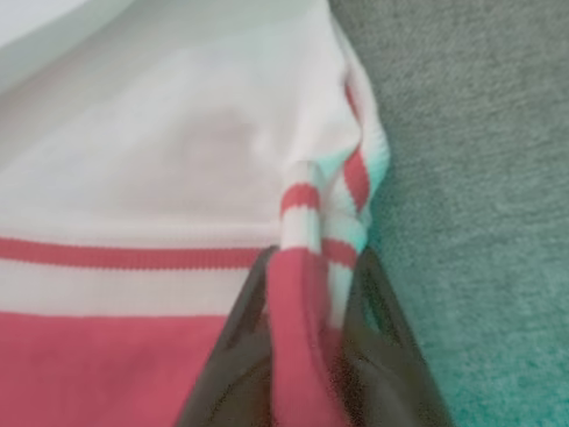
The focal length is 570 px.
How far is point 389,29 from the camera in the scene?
0.11 meters

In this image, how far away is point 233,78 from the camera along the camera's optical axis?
10.9cm

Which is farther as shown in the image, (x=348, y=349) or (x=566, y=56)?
(x=566, y=56)

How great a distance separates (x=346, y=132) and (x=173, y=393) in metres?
0.05

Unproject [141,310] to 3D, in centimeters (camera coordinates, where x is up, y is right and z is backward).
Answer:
(-1.7, -2.5, -10.3)

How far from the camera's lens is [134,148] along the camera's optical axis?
110 mm

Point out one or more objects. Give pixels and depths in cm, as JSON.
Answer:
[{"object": "white sleeve", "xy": [121, 148], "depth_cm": 11.1}]

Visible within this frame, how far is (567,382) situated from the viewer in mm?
88

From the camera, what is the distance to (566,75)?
3.85 inches

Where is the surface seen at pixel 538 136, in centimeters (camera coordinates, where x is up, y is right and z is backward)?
(1.3, 4.4, -9.7)

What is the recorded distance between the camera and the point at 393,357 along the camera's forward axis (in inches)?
2.95

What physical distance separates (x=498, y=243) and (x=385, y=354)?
3.2cm

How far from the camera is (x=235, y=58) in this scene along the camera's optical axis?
11.0 cm

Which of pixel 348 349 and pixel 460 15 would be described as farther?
pixel 460 15

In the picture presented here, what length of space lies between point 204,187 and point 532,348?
2.47 inches

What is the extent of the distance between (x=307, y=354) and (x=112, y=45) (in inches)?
2.89

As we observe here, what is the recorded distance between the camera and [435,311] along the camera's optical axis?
95 mm
